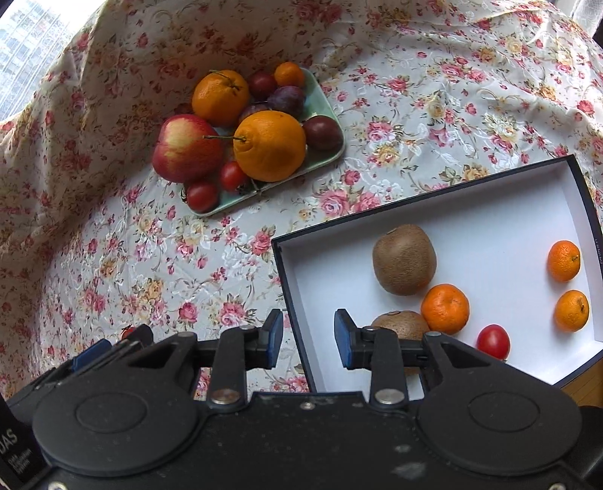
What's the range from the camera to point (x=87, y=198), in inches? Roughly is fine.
~14 in
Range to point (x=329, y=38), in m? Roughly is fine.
~0.27 m
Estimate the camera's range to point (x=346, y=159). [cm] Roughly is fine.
~27 cm
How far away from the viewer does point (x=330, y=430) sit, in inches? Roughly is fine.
~2 in
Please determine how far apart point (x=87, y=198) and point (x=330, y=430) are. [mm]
~487 mm
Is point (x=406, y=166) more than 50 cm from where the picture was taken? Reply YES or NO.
NO
